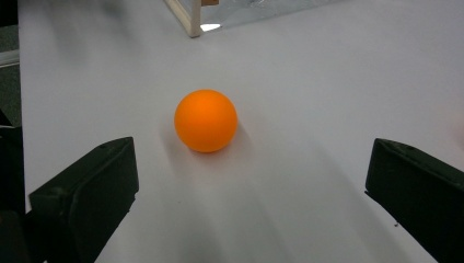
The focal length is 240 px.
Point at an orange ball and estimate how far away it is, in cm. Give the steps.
Location: (205, 117)
Edges: (174, 121), (236, 121)
Apparent size = 236 - 174 = 62 px
Physical size: about 3.8 cm
Depth = focal length * physical size / apparent size = 240 * 3.8 / 62 = 14.7 cm
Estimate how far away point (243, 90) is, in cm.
19.4
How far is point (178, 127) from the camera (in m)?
0.144
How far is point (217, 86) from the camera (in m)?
0.194
